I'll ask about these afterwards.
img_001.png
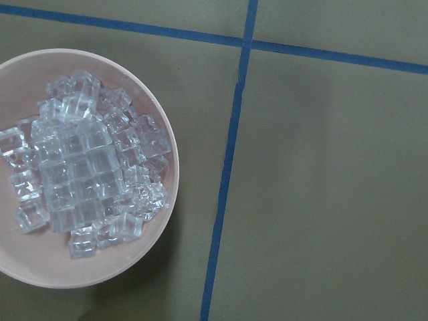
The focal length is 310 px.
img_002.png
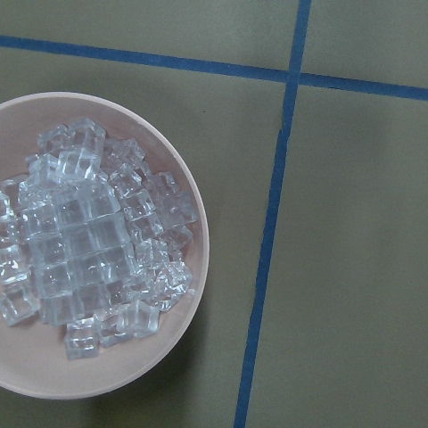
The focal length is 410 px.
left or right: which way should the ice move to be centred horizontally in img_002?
right

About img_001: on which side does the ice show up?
left

